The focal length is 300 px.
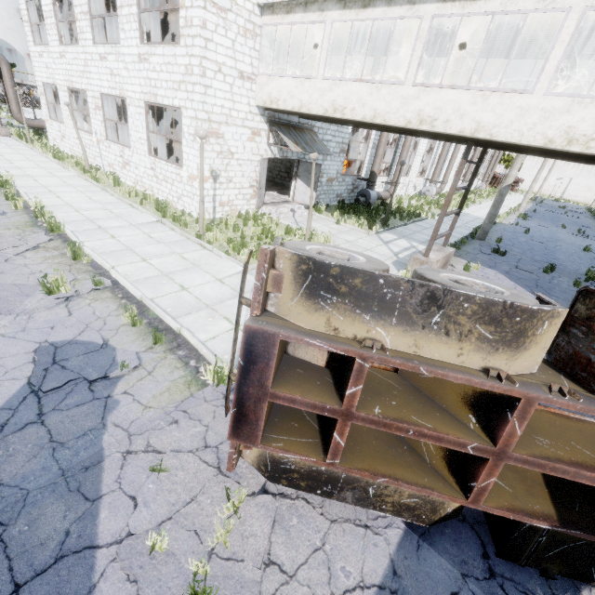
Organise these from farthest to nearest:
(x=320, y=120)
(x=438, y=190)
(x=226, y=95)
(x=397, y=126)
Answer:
(x=438, y=190) → (x=320, y=120) → (x=226, y=95) → (x=397, y=126)

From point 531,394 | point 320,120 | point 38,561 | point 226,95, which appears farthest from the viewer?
point 320,120

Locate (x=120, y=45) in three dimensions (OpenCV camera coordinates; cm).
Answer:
(-746, -1063, 1252)

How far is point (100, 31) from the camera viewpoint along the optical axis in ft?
69.2

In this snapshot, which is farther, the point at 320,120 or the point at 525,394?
the point at 320,120

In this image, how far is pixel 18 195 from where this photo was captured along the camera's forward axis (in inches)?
450

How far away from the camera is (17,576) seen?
106 inches

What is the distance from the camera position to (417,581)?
314 centimetres

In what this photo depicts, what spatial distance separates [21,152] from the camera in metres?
18.3

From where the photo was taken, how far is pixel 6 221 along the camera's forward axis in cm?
923

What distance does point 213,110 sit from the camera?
10961 millimetres

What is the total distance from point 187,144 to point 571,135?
463 inches

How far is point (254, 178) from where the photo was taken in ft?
45.2

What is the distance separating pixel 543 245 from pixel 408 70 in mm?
17055

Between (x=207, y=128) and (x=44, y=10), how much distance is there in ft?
48.8

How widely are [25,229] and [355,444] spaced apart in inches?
438

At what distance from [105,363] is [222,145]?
9.96m

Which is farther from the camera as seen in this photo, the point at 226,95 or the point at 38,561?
the point at 226,95

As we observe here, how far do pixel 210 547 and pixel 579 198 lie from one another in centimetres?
8774

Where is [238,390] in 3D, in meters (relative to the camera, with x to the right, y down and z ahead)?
(-0.59, 0.93, 3.00)

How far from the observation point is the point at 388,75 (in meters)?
17.7

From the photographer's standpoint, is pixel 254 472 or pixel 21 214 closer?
pixel 254 472

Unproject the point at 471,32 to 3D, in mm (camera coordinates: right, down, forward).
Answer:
(5795, -8824, 9891)
